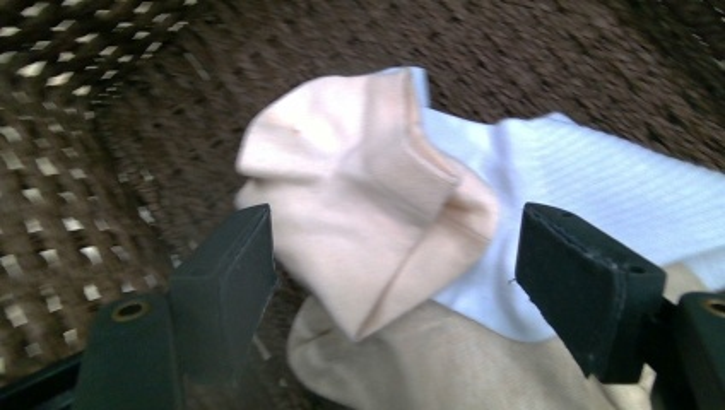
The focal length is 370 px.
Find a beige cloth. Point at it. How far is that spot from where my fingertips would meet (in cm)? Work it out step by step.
Where the fingertips would meet: at (391, 226), depth ≈ 11.2 cm
Beige cloth: at (383, 209), depth ≈ 14.2 cm
Ahead = object depth − fingertip depth = 14.2 − 11.2 = 3.0 cm
Right of the fingertips ≈ 0.0 cm
Down from the fingertips ≈ -0.5 cm
Total distance = √(ahead² + right² + down²) = √(3.0² + 0.0² + (-0.5)²) = 3.0 cm
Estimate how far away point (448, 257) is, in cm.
14.4
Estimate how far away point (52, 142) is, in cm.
14.9
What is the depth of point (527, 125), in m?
0.153
